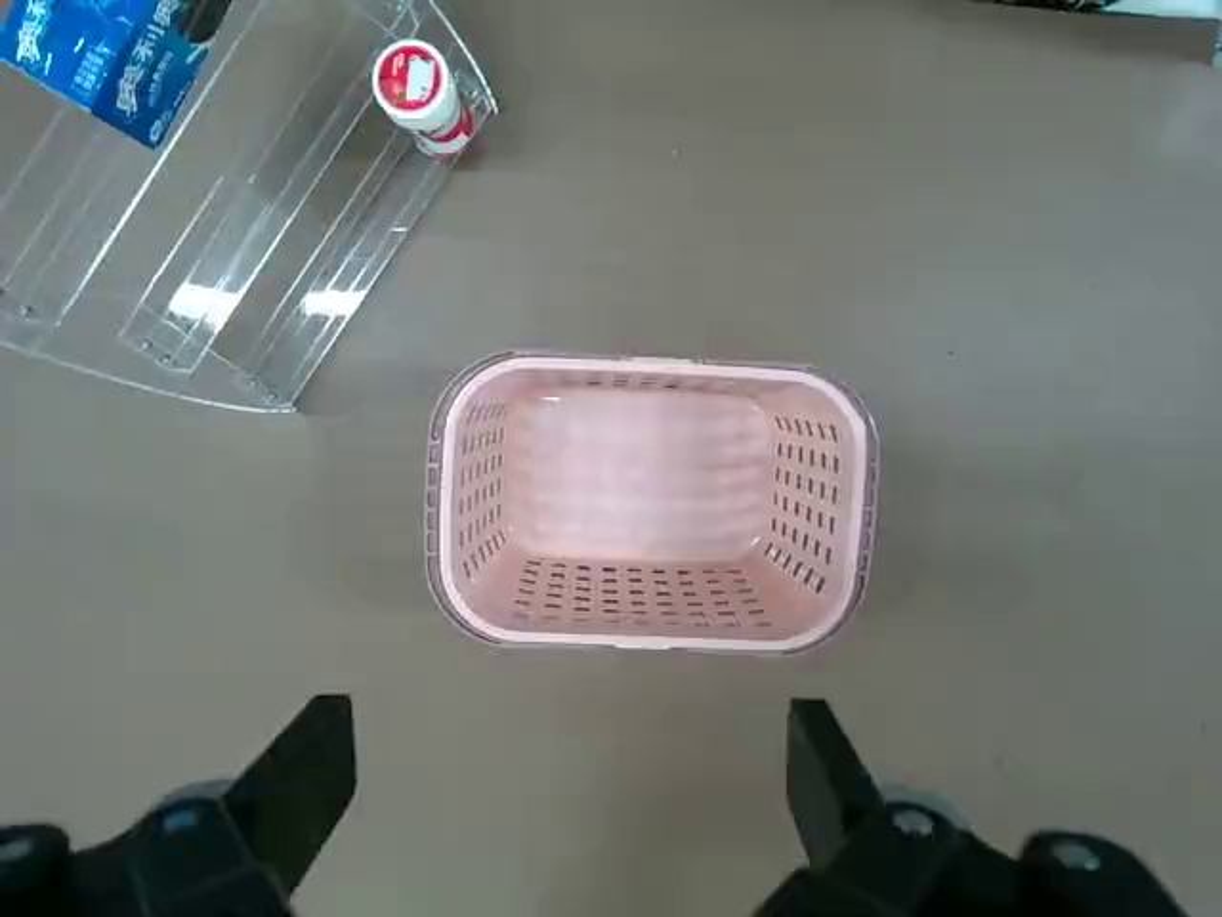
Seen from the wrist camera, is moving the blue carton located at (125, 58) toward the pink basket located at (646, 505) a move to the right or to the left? right
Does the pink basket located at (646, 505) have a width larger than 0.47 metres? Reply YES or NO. NO
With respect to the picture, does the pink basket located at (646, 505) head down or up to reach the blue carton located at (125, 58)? up
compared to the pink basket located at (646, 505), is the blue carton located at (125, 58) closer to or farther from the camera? closer
